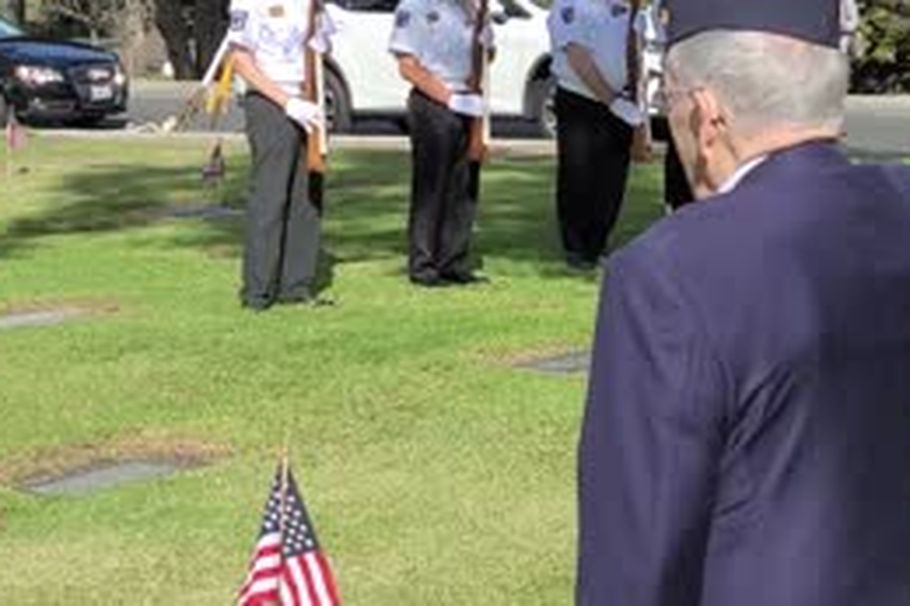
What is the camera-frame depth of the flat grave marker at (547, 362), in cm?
961.7
